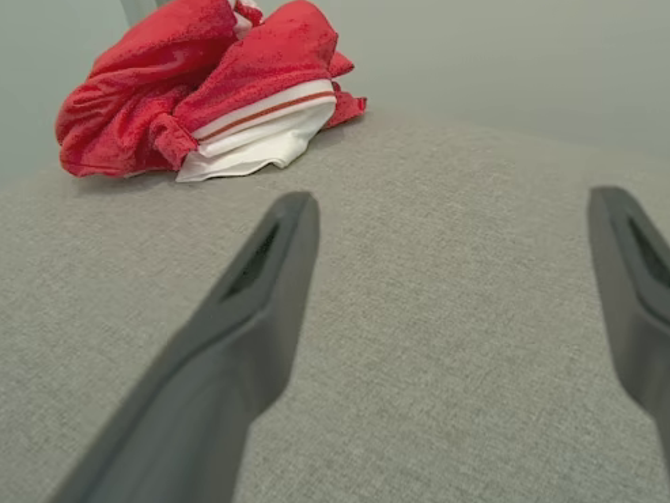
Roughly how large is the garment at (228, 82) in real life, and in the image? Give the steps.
True size ≈ 19.0 cm
Endpoints: (96, 174), (324, 16)
Size in pixels = √((324 - 96)² + (174 - 16)²) = 277 px
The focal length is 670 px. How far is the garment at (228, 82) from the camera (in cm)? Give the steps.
Depth = focal length · true size / size in pixels = 670 · 19.0 / 277 = 46.0 cm
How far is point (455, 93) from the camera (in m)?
0.875
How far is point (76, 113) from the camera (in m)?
0.437
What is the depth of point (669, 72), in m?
0.700
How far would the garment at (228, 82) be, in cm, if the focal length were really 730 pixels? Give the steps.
Depth = focal length · true size / size in pixels = 730 · 19.0 / 277 = 50.1 cm
